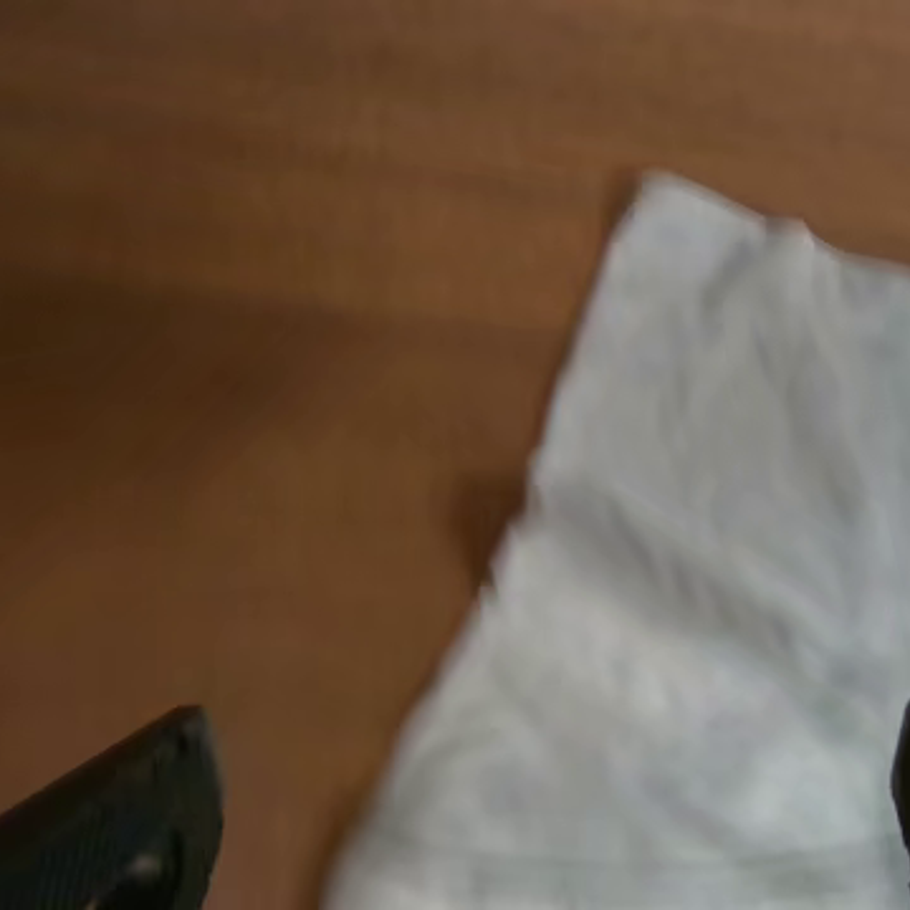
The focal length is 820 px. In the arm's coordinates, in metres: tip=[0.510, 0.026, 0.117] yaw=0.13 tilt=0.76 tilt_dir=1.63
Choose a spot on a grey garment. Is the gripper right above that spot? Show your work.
Grey garment: pixel (827, 539)
Spot straight below the gripper: (524, 728)
Error right in the image ≈ 0.085 m
Error up in the image ≈ 0.051 m
Image right, in the arm's axes = (cos(yaw), sin(yaw)) = (cos(0.13), sin(0.13)) = (0.992, 0.130)
Image up, in the arm's axes = (-sin(yaw), cos(yaw)) = (-0.130, 0.992)
Move = error right × image right + error up × image up = 0.085 × (0.992, 0.130) + 0.051 × (-0.130, 0.992) = (0.078, 0.062) m
Target = tip + move = (0.510, 0.026) + (0.078, 0.062) = (0.588, 0.088) m
Length of the move = √(0.078² + 0.062²) = 0.100 m
Lined up (within 0.02 m)? 0.100 ≥ 0.02, so no
